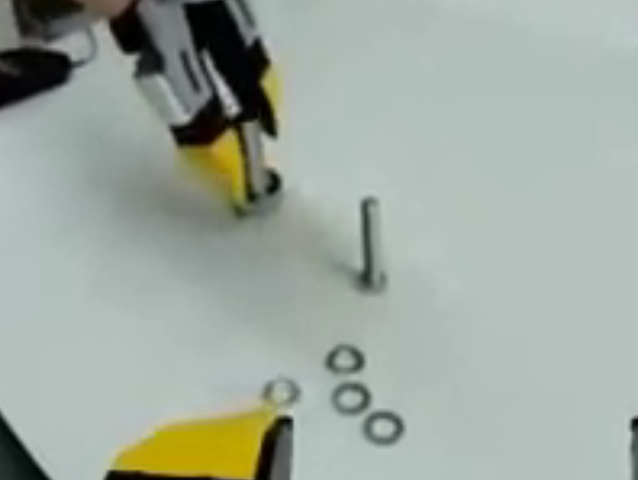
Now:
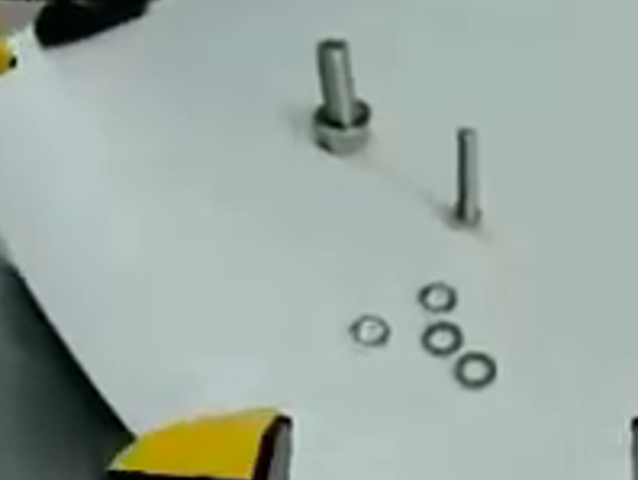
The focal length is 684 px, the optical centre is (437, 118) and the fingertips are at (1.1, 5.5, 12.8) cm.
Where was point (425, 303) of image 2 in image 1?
[333, 365]
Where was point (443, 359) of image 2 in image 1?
[351, 417]
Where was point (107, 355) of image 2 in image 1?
[35, 414]
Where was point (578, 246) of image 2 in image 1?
[484, 305]
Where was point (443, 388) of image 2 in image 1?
[353, 446]
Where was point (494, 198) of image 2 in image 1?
[400, 263]
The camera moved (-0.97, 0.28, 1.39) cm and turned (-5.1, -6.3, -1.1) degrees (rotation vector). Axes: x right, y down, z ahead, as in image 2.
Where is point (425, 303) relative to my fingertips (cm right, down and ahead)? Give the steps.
In image 1: (333, 365)
Lens distortion: too large to triangulate
Estimated depth ≈ 31.6 cm
Right of the camera ≈ -0.6 cm
Down from the camera ≈ 8.8 cm
Offset = (right, down, depth) - fingertips = (-0.6, 8.8, 31.6) - (1.1, 5.5, 12.8) = (-1.7, 3.3, 18.8) cm
Between the fingers? no
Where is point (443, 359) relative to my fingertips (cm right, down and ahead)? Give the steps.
In image 1: (351, 417)
Lens distortion: too large to triangulate
Estimated depth ≈ 29.2 cm
Right of the camera ≈ 0.3 cm
Down from the camera ≈ 10.8 cm
Offset = (right, down, depth) - fingertips = (0.3, 10.8, 29.2) - (1.1, 5.5, 12.8) = (-0.8, 5.3, 16.4) cm
Between the fingers? no
